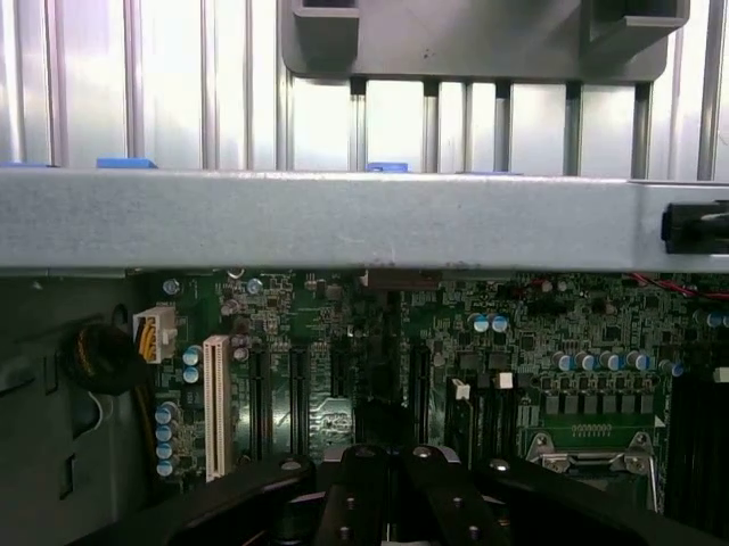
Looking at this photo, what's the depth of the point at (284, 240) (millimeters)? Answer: 76 millimeters, roughly.
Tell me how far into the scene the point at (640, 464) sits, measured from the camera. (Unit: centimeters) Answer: It's about 24.0 centimeters away.
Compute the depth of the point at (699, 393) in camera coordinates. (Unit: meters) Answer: Close to 0.237 meters.
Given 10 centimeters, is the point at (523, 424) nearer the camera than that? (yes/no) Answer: No.
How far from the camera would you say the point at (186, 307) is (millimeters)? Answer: About 225 millimeters.
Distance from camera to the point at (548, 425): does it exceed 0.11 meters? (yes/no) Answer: Yes.
